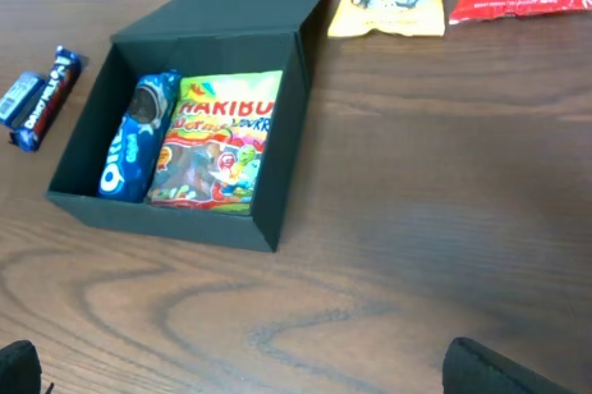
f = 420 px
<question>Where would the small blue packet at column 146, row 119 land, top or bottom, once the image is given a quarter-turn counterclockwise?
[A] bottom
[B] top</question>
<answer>[A]</answer>
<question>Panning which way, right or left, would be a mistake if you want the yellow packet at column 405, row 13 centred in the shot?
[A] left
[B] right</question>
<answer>[A]</answer>
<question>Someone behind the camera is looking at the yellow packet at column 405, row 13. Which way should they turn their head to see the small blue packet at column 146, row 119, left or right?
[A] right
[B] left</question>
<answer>[B]</answer>
